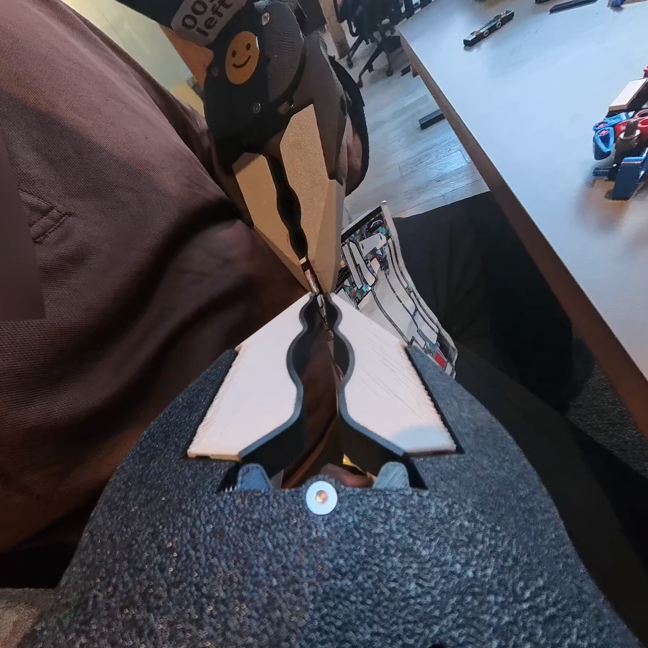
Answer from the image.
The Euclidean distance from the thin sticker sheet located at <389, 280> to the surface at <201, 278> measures 14.5 centimeters.
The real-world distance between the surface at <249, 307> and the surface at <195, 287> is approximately 4.2 centimeters.
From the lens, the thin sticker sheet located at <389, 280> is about 20.6 centimeters away.
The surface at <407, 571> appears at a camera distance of 4.3 centimeters.
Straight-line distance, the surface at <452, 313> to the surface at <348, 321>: 28.9 centimeters.
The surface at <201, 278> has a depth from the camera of 21.2 centimeters.
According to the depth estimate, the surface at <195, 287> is 20.6 centimeters from the camera.
